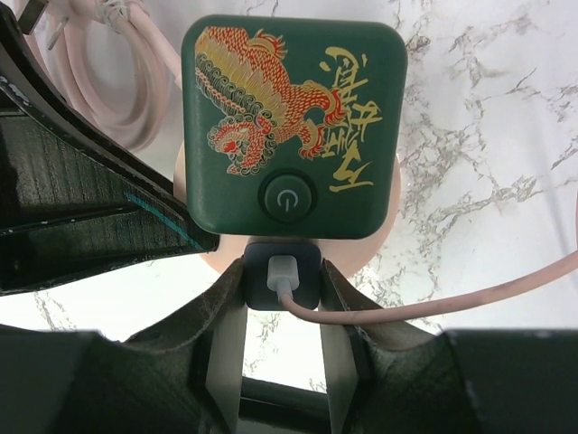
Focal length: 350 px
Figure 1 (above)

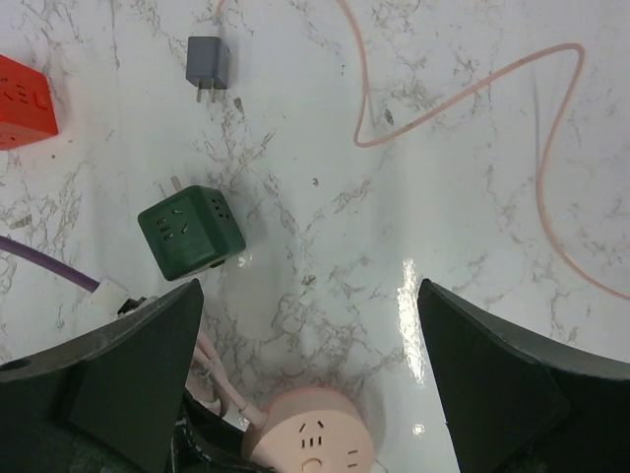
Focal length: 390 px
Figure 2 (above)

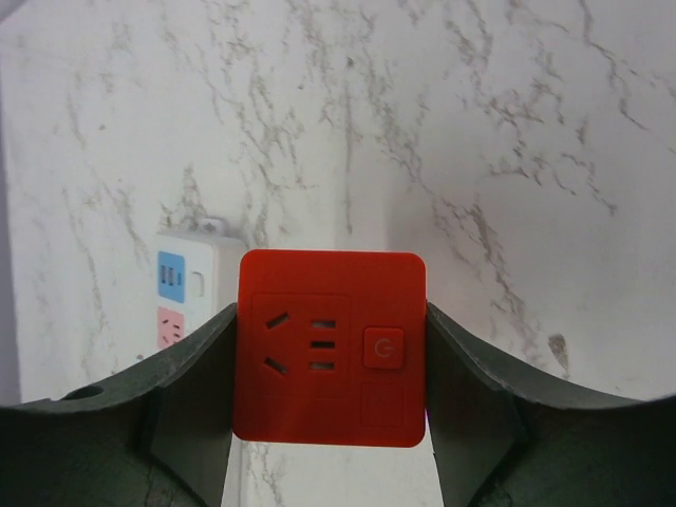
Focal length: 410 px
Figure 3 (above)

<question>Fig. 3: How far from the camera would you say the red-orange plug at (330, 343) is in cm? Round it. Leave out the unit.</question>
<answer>13</answer>
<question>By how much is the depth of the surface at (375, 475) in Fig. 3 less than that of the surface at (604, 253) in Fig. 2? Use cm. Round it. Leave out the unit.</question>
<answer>6</answer>
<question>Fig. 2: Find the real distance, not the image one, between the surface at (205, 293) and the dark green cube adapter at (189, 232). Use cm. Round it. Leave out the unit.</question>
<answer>8</answer>
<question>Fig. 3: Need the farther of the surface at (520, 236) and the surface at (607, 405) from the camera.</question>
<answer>surface at (520, 236)</answer>
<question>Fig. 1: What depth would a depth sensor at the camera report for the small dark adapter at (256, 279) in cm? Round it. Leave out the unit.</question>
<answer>13</answer>
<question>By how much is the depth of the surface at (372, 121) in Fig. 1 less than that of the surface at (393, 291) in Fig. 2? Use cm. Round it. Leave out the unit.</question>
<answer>21</answer>
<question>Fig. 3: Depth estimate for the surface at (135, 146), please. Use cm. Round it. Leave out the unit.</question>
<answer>37</answer>
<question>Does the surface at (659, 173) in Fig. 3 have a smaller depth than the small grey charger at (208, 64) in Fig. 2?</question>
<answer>yes</answer>
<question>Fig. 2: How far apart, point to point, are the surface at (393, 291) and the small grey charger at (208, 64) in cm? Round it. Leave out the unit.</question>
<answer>24</answer>
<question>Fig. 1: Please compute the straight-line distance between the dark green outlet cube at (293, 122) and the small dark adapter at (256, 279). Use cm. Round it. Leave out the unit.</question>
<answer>6</answer>
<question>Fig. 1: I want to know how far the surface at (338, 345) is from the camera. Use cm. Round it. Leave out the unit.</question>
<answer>9</answer>
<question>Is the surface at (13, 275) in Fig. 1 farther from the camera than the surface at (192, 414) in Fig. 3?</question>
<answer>yes</answer>
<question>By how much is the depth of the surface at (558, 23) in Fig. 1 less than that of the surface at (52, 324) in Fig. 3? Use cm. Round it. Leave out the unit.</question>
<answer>34</answer>
